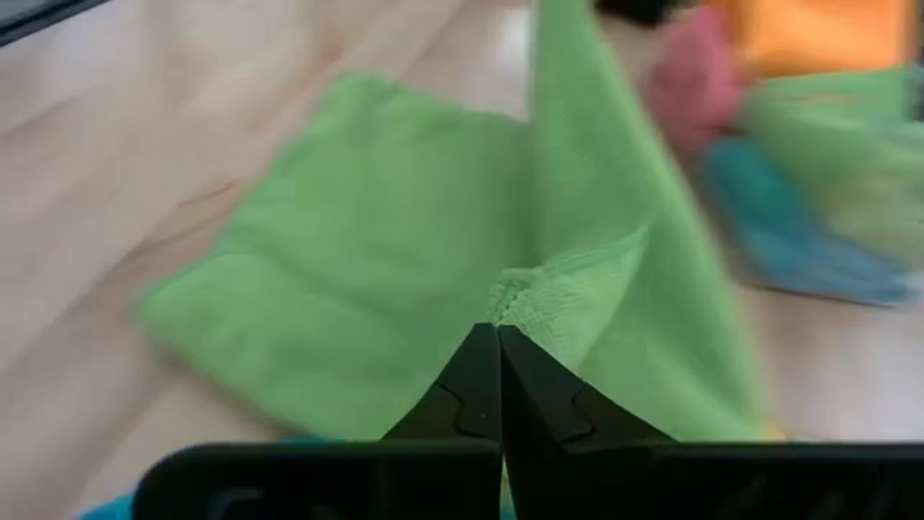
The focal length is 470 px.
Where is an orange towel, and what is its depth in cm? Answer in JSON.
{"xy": [800, 36], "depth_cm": 27.5}
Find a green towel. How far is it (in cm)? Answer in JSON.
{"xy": [438, 217], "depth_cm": 24.9}
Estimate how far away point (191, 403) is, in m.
0.167
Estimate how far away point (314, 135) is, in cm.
26.8
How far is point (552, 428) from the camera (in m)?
0.063
